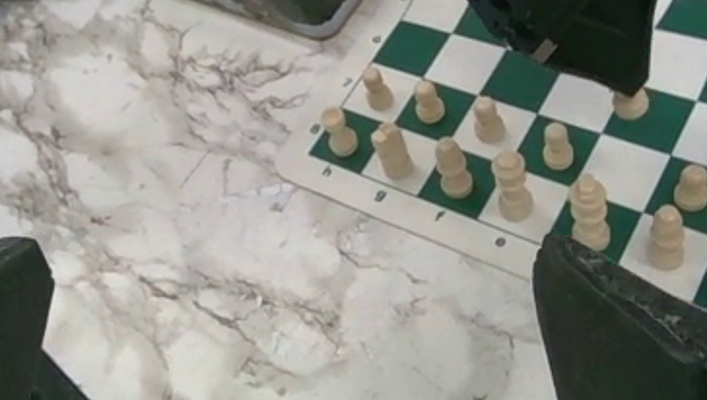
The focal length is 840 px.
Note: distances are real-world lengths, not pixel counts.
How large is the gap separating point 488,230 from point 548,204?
3.4 centimetres

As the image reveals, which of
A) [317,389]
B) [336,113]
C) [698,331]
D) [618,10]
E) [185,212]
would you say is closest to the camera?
[698,331]

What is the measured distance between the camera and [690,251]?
0.413 metres

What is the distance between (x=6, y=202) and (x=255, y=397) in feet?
0.765

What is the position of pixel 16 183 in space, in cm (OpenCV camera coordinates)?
(-22.6, -1.1, 55.4)

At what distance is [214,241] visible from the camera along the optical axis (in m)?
0.489

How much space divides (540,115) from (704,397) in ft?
1.309

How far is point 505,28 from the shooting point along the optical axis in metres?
0.313

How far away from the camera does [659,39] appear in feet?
1.571

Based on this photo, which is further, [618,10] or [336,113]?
[336,113]

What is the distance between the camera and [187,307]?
472 millimetres

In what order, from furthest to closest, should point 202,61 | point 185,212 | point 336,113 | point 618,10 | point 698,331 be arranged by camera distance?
point 202,61
point 185,212
point 336,113
point 618,10
point 698,331

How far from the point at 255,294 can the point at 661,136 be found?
0.761 ft

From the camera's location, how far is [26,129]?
579mm

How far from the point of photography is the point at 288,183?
0.496 metres

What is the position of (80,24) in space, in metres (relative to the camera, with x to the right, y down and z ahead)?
(-0.207, -0.133, 0.622)

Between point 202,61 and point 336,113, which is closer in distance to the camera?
point 336,113

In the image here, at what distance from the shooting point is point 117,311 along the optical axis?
0.482m

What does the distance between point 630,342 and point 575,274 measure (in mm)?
23

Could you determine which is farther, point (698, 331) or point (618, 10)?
point (618, 10)

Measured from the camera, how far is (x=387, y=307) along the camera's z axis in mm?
440

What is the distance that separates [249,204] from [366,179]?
7.1 cm

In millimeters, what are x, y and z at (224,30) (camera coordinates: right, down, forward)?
(-90, -118, 576)
